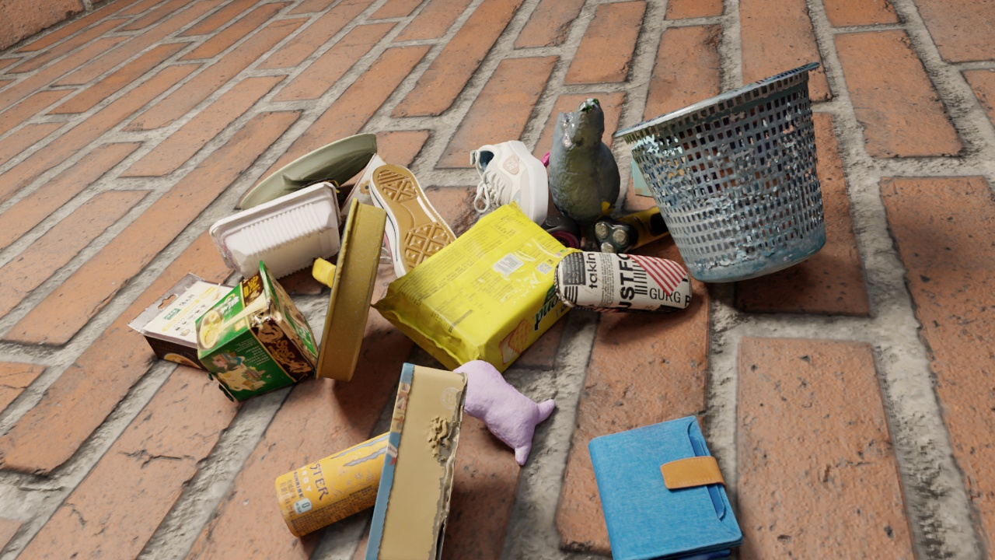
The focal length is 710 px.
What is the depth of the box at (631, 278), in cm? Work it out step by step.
Edges: (554, 279), (691, 287)
Actual size ≈ 15.4 cm
Size in the image = √((691 - 554)² + (287 - 279)²) = 137 px
Distance = focal length · actual size / size in the image = 710 · 15.4 / 137 = 79.8 cm
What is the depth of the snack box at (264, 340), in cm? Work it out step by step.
Edges: (242, 280), (313, 376)
Actual size ≈ 13.9 cm
Size in the image = √((313 - 242)² + (376 - 280)²) = 119 px
Distance = focal length · actual size / size in the image = 710 · 13.9 / 119 = 82.9 cm
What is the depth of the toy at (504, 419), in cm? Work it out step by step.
Edges: (453, 370), (542, 421)
Actual size ≈ 10.1 cm
Size in the image = √((542 - 453)² + (421 - 370)²) = 103 px
Distance = focal length · actual size / size in the image = 710 · 10.1 / 103 = 69.6 cm
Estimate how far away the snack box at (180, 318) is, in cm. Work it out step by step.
Edges: (191, 273), (161, 359)
Actual size ≈ 11.7 cm
Size in the image = √((191 - 161)² + (359 - 273)²) = 91 px
Distance = focal length · actual size / size in the image = 710 · 11.7 / 91 = 91.3 cm
